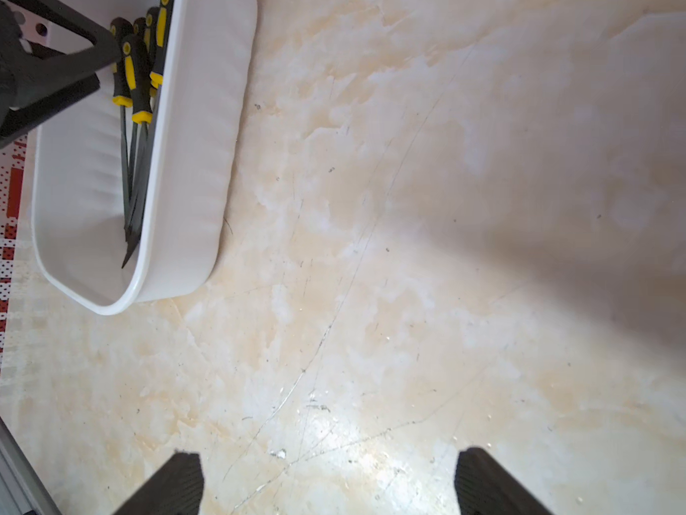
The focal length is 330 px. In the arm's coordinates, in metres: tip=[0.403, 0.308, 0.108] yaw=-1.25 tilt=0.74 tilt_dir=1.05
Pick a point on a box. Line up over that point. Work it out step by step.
Box: pixel (194, 199)
Where the gripper would land: (417, 403)
Gap right in the picture ≈ -0.128 m
Gap up in the picture ≈ 0.109 m
Picture right, in the arm's axes = (cos(yaw), sin(yaw)) = (cos(-1.25), sin(-1.25)) = (0.315, -0.949)
Picture up, in the arm's axes = (-sin(yaw), cos(yaw)) = (0.949, 0.315)
Move = gap right × picture right + gap up × picture up = -0.128 × (0.315, -0.949) + 0.109 × (0.949, 0.315) = (0.063, 0.156) m
Target = tip + move = (0.403, 0.308) + (0.063, 0.156) = (0.466, 0.464) m
Distance to move = √(0.063² + 0.156²) = 0.168 m
Lined up already (within 0.02 m)? 0.168 ≥ 0.02, so no
